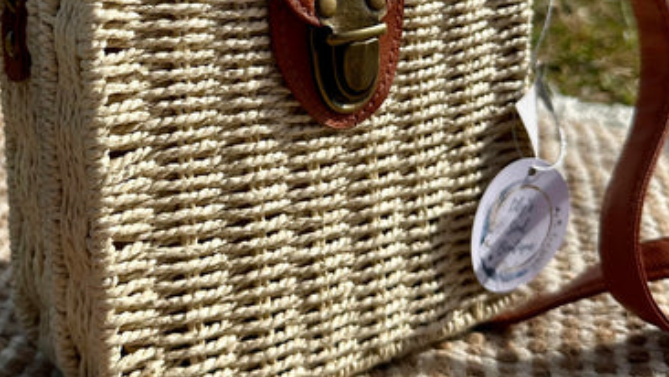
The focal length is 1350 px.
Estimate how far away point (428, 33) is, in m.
0.48
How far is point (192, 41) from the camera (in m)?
0.42
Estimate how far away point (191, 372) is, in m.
0.44
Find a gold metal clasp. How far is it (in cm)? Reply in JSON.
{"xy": [348, 44], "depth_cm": 44.0}
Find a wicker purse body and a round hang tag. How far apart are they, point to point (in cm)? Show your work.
Wicker purse body: at (234, 165), depth ≈ 43.5 cm
Round hang tag: at (520, 224), depth ≈ 51.3 cm
Gap across the image ≈ 11.1 cm
Depth gap = 51.3 − 43.5 = 7.8 cm
Distance = √(gap across the image² + depth gap²) = √(11.1² + 7.8²) = 13.6 cm
